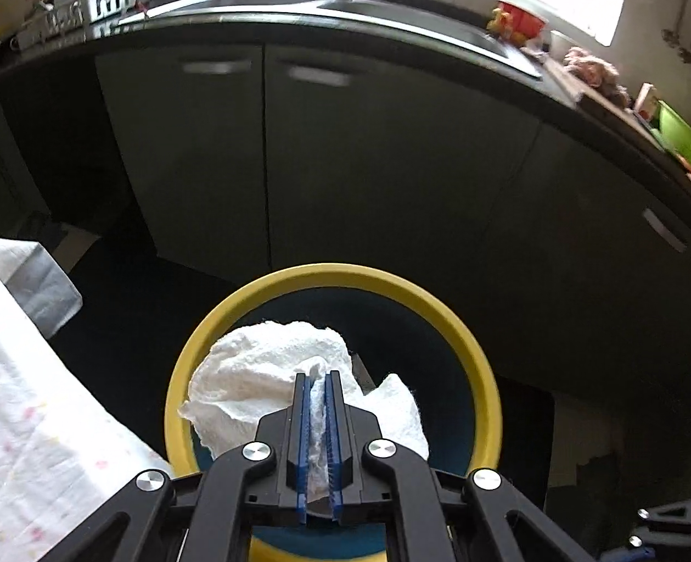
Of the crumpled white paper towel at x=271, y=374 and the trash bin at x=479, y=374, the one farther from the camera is the trash bin.
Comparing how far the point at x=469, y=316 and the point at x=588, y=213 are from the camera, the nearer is the point at x=588, y=213.
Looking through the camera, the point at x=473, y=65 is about 34.9 centimetres away.
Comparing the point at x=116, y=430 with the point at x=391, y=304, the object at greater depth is the point at x=391, y=304.
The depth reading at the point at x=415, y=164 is 50.0 centimetres.
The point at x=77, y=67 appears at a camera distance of 44.6 centimetres.
